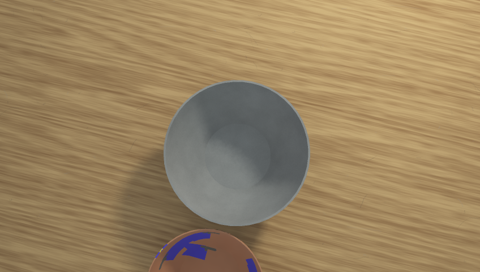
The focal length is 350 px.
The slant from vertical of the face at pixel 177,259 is 39°.
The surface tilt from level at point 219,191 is 53°.
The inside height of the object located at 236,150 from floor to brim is 2 inches.
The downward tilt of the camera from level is 82°.
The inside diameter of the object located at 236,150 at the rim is 5 inches.
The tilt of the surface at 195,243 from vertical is 39°.
